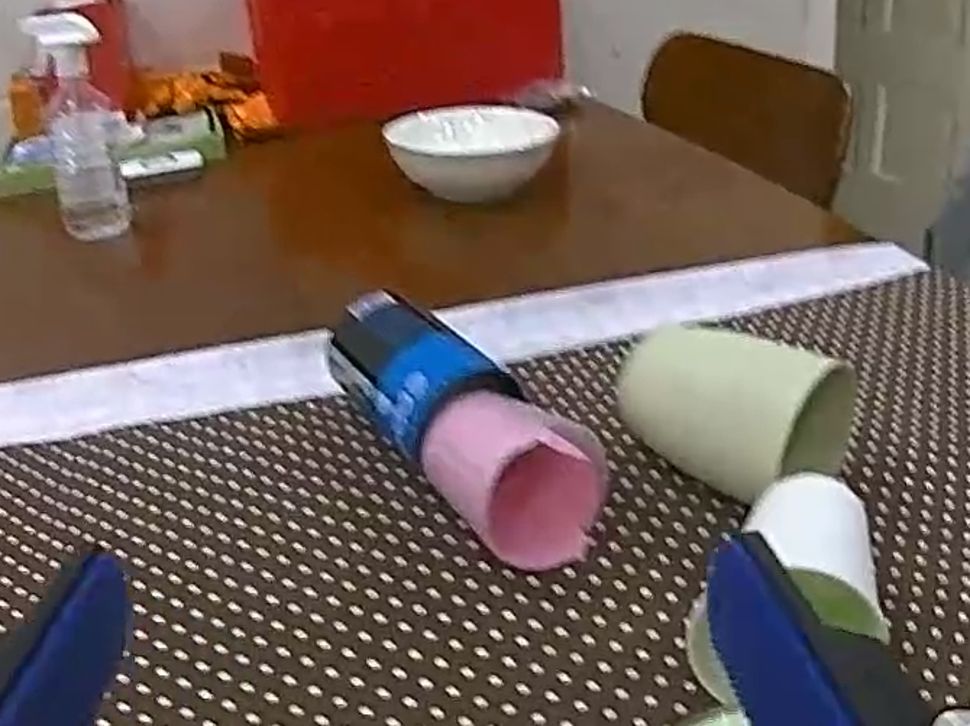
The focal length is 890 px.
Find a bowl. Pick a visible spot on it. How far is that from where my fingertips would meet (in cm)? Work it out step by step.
Where the fingertips would meet: pixel (410, 551), depth ≈ 13.1 cm
Bowl: pixel (465, 155), depth ≈ 78.6 cm
Ahead = object depth − fingertip depth = 78.6 − 13.1 = 65.5 cm
Right of the fingertips ≈ 4.8 cm
Down from the fingertips ≈ -18.1 cm
Total distance = √(ahead² + right² + down²) = √(65.5² + 4.8² + (-18.1)²) = 68.1 cm
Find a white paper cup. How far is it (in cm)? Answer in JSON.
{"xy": [811, 521], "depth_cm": 30.2}
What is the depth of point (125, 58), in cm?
114.8
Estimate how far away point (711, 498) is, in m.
0.417
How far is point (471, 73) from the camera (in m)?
1.154
